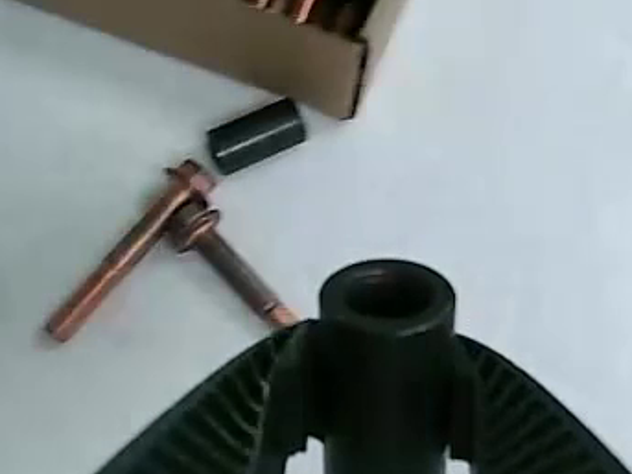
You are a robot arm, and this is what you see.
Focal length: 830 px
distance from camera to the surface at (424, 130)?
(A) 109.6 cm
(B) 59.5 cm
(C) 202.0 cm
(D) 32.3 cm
D
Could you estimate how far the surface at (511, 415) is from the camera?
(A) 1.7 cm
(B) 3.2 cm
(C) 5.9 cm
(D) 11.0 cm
D
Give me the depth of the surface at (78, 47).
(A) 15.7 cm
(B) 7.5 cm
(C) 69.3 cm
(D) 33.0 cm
D
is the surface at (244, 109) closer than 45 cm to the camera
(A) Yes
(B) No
A
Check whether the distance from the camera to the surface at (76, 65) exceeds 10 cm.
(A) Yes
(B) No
A
